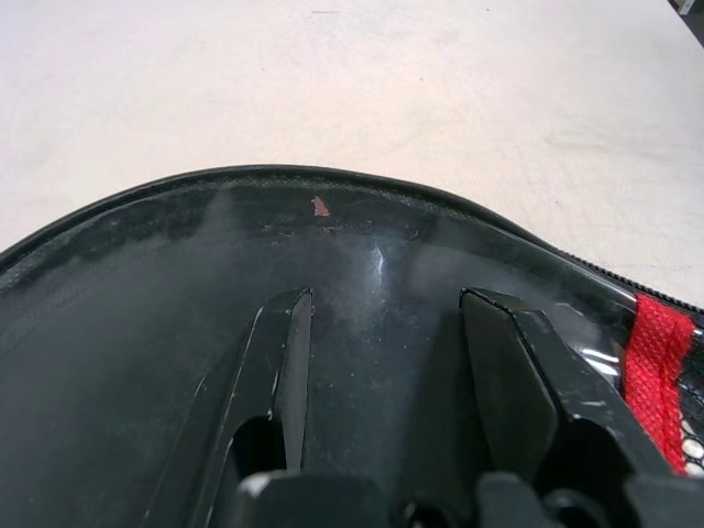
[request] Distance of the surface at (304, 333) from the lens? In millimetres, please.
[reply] 89
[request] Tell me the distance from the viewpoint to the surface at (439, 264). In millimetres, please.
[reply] 110
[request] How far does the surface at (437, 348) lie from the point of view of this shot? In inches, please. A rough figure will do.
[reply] 4
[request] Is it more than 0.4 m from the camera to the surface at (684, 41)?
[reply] Nope
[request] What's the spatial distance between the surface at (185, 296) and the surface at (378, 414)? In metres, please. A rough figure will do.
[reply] 0.05
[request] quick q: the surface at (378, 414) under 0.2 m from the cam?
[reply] Yep
